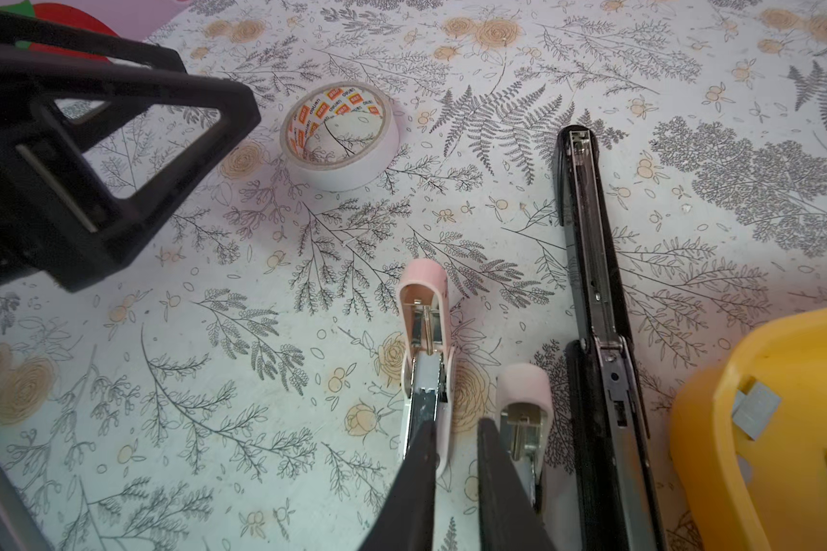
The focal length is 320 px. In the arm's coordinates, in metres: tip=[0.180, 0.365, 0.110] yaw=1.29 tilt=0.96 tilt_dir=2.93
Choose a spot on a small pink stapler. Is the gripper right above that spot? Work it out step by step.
Small pink stapler: pixel (424, 333)
Spot straight below the gripper: (472, 438)
Gap right in the picture ≈ -0.022 m
Gap up in the picture ≈ 0.048 m
Picture right, in the arm's axes = (cos(yaw), sin(yaw)) = (cos(1.29), sin(1.29)) = (0.277, 0.961)
Picture up, in the arm's axes = (-sin(yaw), cos(yaw)) = (-0.961, 0.277)
Move = gap right · picture right + gap up · picture up = -0.022 · (0.277, 0.961) + 0.048 · (-0.961, 0.277) = (-0.052, -0.008) m
New position = tip + move = (0.180, 0.365) + (-0.052, -0.008) = (0.128, 0.357) m
Distance to move = √((-0.052)² + (-0.008)²) = 0.053 m
Lined up (within 0.02 m)? 0.053 ≥ 0.02, so no
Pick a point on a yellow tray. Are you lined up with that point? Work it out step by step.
Yellow tray: pixel (711, 424)
Spot straight below the gripper: (472, 438)
Gap right in the picture ≈ 0.092 m
Gap up in the picture ≈ 0.004 m
Picture right, in the arm's axes = (cos(yaw), sin(yaw)) = (cos(1.29), sin(1.29)) = (0.277, 0.961)
Picture up, in the arm's axes = (-sin(yaw), cos(yaw)) = (-0.961, 0.277)
Move = gap right · picture right + gap up · picture up = 0.092 · (0.277, 0.961) + 0.004 · (-0.961, 0.277) = (0.022, 0.090) m
New position = tip + move = (0.180, 0.365) + (0.022, 0.090) = (0.202, 0.455) m
Distance to move = √(0.022² + 0.090²) = 0.093 m
Lined up (within 0.02 m)? 0.093 ≥ 0.02, so no
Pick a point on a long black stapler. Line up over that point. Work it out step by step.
Long black stapler: pixel (590, 273)
Spot straight below the gripper: (472, 438)
Gap right in the picture ≈ 0.072 m
Gap up in the picture ≈ 0.078 m
Picture right, in the arm's axes = (cos(yaw), sin(yaw)) = (cos(1.29), sin(1.29)) = (0.277, 0.961)
Picture up, in the arm's axes = (-sin(yaw), cos(yaw)) = (-0.961, 0.277)
Move = gap right · picture right + gap up · picture up = 0.072 · (0.277, 0.961) + 0.078 · (-0.961, 0.277) = (-0.055, 0.091) m
New position = tip + move = (0.180, 0.365) + (-0.055, 0.091) = (0.125, 0.456) m
Distance to move = √((-0.055)² + 0.091²) = 0.106 m
Lined up already (within 0.02 m)? 0.106 ≥ 0.02, so no
